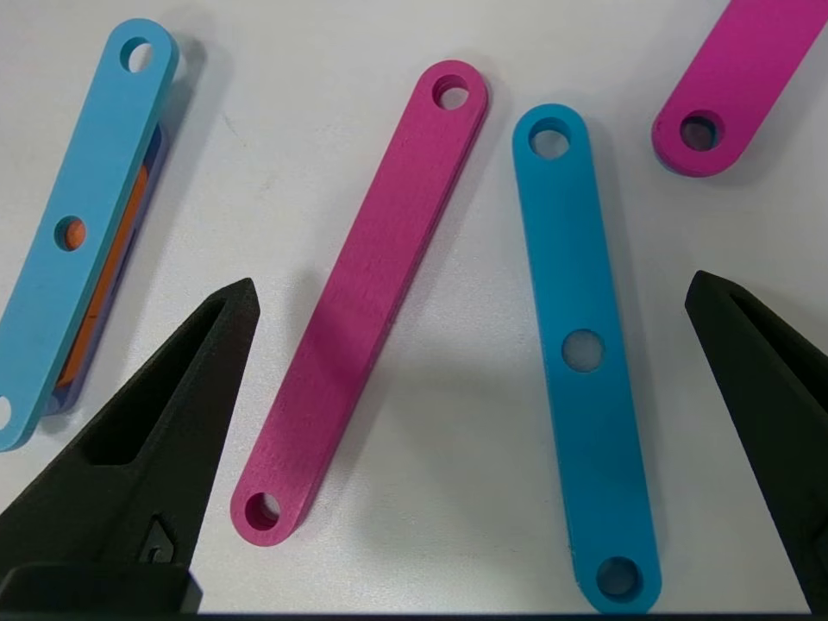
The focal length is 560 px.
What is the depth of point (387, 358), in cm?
14.1
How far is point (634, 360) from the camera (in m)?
0.131
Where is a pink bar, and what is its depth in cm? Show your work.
Position in the image: (435, 132)
Endpoints: (252, 543), (466, 64)
Span in pixels = sqrt((466 - 252)**2 + (543 - 64)**2) = 525 px
True span ~ 12.7 cm
Depth = focal length * true span / span in pixels = 560 * 12.7 / 525 = 13.5 cm
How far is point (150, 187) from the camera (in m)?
0.154
